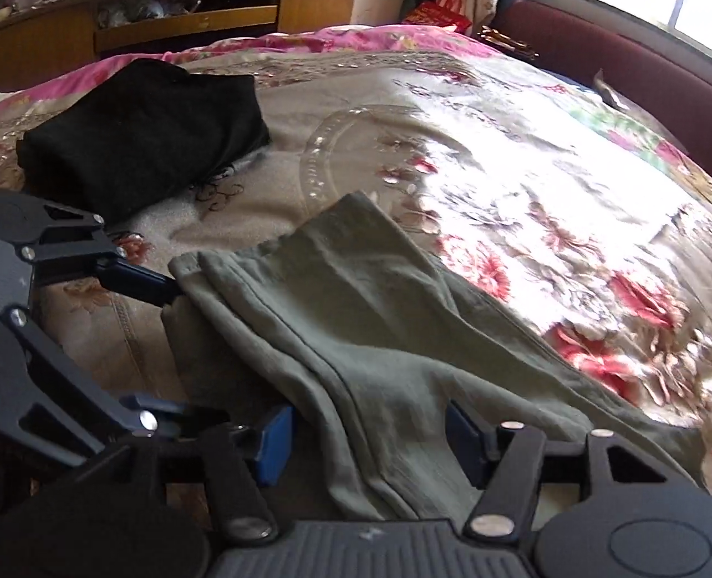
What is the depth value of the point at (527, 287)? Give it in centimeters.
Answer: 31.8 centimeters
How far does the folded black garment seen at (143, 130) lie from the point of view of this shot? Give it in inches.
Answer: 12.9 inches
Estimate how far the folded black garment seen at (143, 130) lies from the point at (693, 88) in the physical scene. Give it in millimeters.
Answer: 2206 millimeters
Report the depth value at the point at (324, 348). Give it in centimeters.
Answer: 17.7 centimeters
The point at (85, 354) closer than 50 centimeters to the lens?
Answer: yes
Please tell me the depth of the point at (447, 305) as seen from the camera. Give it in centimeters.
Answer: 23.3 centimeters
